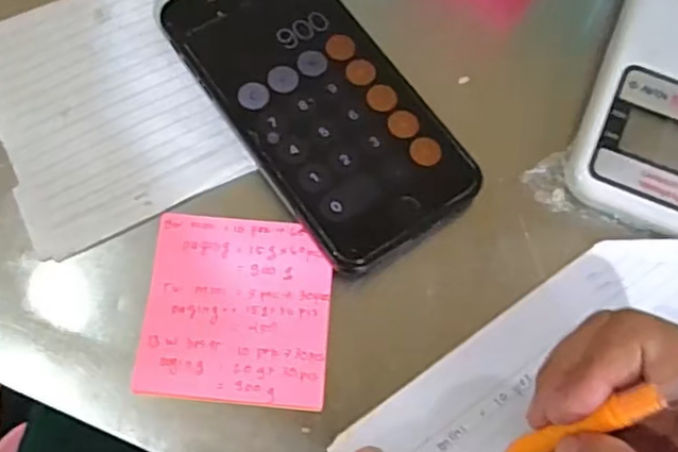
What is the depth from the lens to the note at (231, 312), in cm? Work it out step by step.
Opposite edges: (145, 304), (329, 323)
Actual size across the view: about 7.7 cm
Size in the image = sqrt((329 - 145)^2 + (323 - 304)^2) = 185 px
Focal length: about 670 px
Depth = focal length * actual size / size in the image = 670 * 7.7 / 185 = 27.9 cm
